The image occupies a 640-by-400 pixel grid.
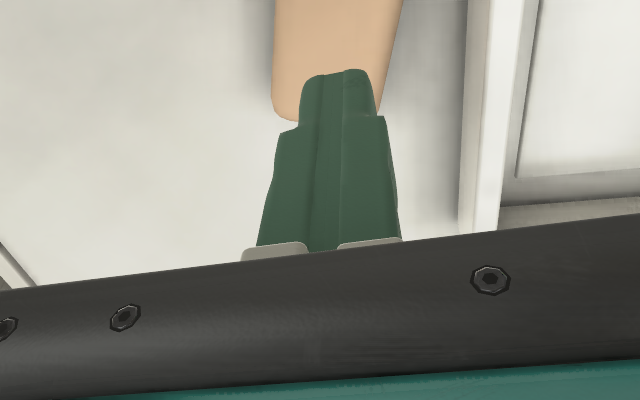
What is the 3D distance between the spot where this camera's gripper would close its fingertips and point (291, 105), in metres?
0.06

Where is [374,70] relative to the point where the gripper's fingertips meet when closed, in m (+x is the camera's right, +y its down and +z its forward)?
(0.016, -0.022, 0.046)

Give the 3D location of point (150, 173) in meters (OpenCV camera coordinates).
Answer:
(-0.098, -0.015, 0.273)

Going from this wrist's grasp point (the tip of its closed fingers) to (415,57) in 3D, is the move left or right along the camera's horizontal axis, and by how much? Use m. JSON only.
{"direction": "right", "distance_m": 0.038}

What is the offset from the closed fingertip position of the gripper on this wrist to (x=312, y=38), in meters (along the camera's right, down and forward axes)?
(-0.010, -0.032, 0.038)

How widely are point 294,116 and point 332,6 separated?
0.05 m

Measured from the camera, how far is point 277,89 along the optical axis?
0.21 meters

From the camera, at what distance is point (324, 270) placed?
0.07 m

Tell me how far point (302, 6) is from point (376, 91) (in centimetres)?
4.7

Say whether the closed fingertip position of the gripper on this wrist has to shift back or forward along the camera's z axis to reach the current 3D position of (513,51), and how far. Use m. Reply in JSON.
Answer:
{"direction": "forward", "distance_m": 0.023}

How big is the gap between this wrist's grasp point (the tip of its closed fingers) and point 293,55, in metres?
0.05

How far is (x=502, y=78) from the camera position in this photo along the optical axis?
17.9 centimetres

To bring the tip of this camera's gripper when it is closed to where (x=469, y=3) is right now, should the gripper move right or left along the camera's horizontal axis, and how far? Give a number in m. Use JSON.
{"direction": "right", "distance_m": 0.055}

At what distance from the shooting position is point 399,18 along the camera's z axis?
0.19m

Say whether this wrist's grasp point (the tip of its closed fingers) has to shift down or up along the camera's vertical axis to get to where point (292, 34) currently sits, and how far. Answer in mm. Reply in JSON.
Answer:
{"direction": "up", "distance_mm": 34}

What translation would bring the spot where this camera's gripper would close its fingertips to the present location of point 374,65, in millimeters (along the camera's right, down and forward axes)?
(16, -24, 45)

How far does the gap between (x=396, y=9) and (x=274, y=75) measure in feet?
0.19

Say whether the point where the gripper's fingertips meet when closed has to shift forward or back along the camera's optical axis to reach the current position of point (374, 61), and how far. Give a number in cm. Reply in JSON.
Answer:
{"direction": "forward", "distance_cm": 4.3}

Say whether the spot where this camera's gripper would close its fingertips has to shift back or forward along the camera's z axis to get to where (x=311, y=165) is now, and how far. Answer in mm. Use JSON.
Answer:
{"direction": "back", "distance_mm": 41}

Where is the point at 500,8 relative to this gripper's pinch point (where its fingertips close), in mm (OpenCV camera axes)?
(55, -34, 13)
